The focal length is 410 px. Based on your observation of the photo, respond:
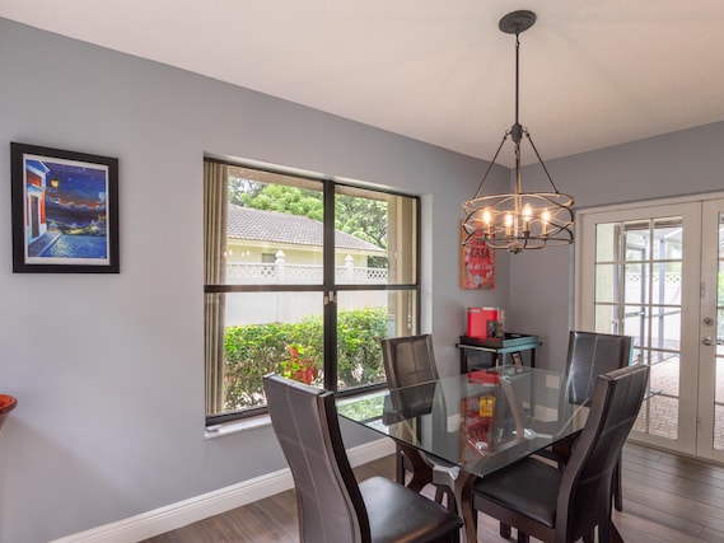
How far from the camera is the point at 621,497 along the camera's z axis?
8.00 feet

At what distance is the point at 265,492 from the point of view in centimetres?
255

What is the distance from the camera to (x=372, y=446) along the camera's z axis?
121 inches

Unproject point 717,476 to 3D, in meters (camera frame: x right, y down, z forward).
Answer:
(2.43, 1.40, 2.82)

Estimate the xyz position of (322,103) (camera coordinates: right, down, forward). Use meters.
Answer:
(-0.25, -1.09, 2.67)

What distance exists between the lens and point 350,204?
3.14 meters

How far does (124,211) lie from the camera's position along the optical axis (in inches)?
82.2

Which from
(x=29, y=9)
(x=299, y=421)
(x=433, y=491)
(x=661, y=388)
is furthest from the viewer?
(x=661, y=388)

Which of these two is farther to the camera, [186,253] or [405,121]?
[405,121]

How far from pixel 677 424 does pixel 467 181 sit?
8.45 feet

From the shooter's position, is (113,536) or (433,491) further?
(433,491)

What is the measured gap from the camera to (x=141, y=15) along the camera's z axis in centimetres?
179

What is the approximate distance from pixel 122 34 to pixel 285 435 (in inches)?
76.3

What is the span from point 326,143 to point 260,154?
50 centimetres

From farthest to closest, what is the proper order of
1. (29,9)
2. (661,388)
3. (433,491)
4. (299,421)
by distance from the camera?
(661,388) > (433,491) > (29,9) > (299,421)

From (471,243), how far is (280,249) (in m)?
1.67

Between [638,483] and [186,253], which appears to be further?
[638,483]

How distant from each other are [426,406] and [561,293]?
222 centimetres

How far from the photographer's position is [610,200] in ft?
11.4

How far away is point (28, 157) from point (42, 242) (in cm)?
38

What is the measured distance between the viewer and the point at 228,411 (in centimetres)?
255

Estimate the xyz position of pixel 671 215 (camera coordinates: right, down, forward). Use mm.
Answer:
(2441, -442, 3248)

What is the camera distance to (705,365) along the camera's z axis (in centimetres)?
308
